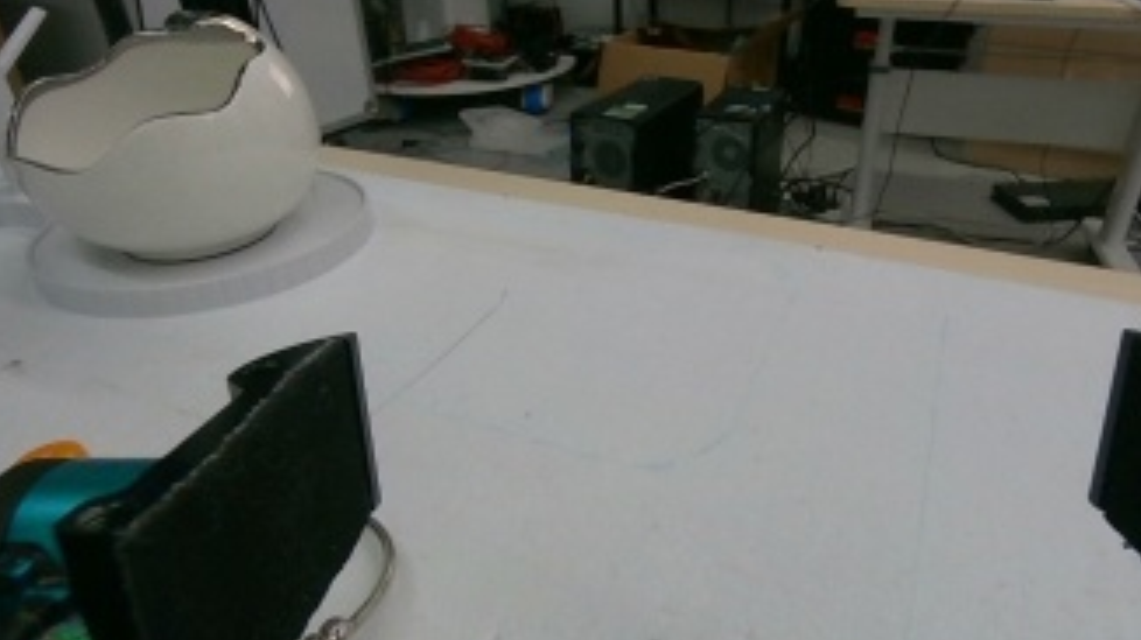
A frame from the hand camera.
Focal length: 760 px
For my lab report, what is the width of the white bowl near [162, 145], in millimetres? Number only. 124
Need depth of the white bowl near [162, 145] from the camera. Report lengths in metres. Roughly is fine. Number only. 0.32
